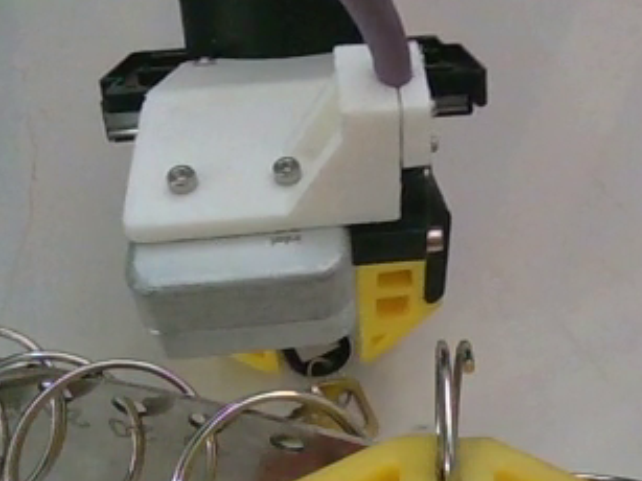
Give a pixel on a white housing, and its distance along the optical axis in centimeters.
(266, 155), 16 cm

Can you tell me which is farther away, the spot at (170, 11) or the spot at (609, 279)?
The spot at (170, 11).

